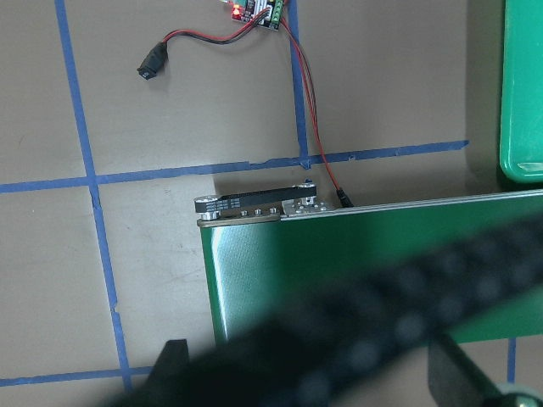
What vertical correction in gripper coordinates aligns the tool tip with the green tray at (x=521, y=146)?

9.1 centimetres up.

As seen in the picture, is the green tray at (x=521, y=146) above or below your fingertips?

Above.

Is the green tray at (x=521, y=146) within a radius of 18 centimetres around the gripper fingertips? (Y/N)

N.

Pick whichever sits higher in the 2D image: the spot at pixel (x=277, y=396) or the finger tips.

The finger tips.

